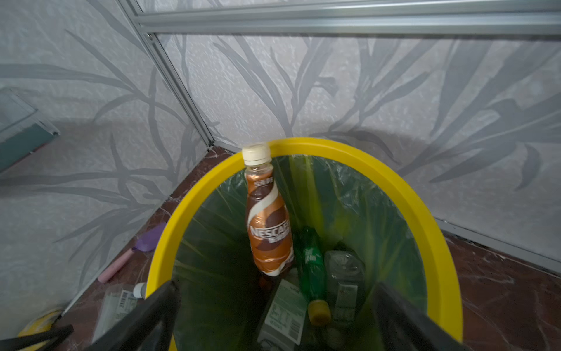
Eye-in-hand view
> In the approach direction, what's the distance between the fingertips and the green bottle @ [308, 256], in cm? Reply in plain English.
Along the tool axis, the green bottle @ [308, 256] sits beyond the tool tip by 17.8 cm.
> The green bottle @ [308, 256], relative to the gripper: left side or right side? Reply in plain English.
Measured against the claw, the green bottle @ [308, 256] lies right.
> how far from the brown bottle @ [267, 222] are the gripper tips right now
Give it in cm. Reply in plain English.
The straight-line distance between the gripper tips and the brown bottle @ [267, 222] is 12.5 cm.
